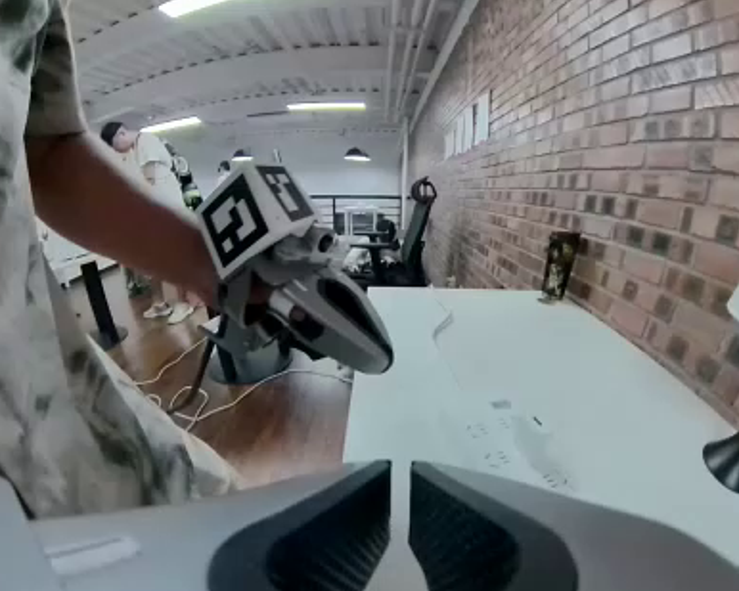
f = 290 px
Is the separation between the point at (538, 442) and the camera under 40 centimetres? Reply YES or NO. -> YES.
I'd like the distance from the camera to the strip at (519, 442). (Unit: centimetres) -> 27.8
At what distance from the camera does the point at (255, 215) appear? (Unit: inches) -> 7.7
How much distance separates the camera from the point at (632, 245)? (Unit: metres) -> 0.482
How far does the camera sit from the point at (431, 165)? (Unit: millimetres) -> 3030
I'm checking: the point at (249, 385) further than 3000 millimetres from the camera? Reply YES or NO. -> NO.
